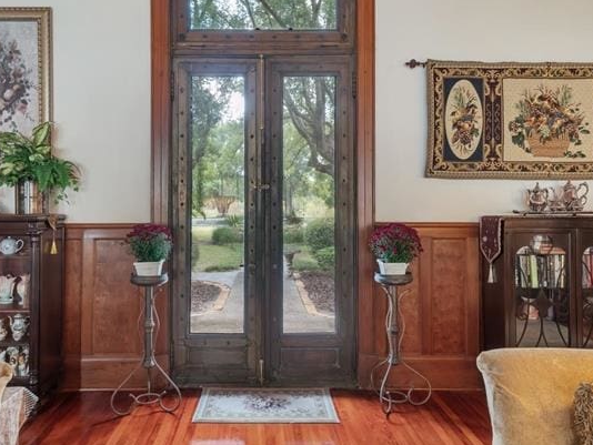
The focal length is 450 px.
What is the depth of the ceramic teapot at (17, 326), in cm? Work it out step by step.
Endpoints: (18, 313), (18, 342)
True size ≈ 19.2 cm
Size in the image = 342 - 313 = 29 px
Distance = focal length * true size / size in the image = 450 * 19.2 / 29 = 297.9 cm
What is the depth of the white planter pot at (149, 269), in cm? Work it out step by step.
Endpoints: (133, 269), (162, 267)
True size ≈ 18.8 cm
Size in the image = sqrt((162 - 133)^2 + (269 - 267)^2) = 29 px
Distance = focal length * true size / size in the image = 450 * 18.8 / 29 = 291.7 cm
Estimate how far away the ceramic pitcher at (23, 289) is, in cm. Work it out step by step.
Endpoints: (24, 274), (23, 308)
True size ≈ 23.1 cm
Size in the image = sqrt((24 - 23)^2 + (308 - 274)^2) = 34 px
Distance = focal length * true size / size in the image = 450 * 23.1 / 34 = 305.7 cm
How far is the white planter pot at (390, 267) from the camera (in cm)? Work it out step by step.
Endpoints: (376, 261), (409, 265)
True size ≈ 21.8 cm
Size in the image = sqrt((409 - 376)^2 + (265 - 261)^2) = 33 px
Distance = focal length * true size / size in the image = 450 * 21.8 / 33 = 297.3 cm
